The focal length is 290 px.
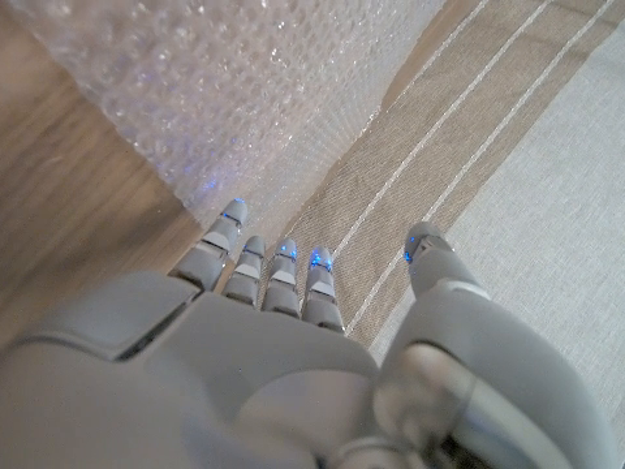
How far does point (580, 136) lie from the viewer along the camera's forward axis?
0.70 meters

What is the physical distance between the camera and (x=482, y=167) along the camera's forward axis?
2.177 feet

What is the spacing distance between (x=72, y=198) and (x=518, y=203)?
0.78 metres

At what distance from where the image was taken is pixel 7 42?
0.231ft

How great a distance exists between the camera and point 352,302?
1.948ft

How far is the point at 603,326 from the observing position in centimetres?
62.4

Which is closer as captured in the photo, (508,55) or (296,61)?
(296,61)

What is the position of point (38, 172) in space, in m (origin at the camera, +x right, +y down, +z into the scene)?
(-0.091, -0.019, 0.096)

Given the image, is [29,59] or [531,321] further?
[531,321]

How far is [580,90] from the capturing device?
715mm

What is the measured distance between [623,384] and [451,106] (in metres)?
0.66

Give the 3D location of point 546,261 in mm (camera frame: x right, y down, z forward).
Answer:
(512, 55, 639)

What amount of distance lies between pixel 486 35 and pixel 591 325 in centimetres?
65.3

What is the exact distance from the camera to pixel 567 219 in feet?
2.16

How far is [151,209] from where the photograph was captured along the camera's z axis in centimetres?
16.0

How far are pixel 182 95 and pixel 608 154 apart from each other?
37.40 inches

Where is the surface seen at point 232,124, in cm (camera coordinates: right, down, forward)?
(-4.7, -6.0, 17.2)

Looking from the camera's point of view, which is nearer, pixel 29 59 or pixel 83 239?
pixel 29 59

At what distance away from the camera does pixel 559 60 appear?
2.369 feet

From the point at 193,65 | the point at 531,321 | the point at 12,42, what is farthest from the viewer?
the point at 531,321

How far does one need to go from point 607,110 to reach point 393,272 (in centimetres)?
65.0

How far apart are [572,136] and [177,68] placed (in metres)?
0.89

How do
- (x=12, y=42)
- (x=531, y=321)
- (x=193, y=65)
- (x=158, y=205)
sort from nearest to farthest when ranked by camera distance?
(x=12, y=42) < (x=193, y=65) < (x=158, y=205) < (x=531, y=321)
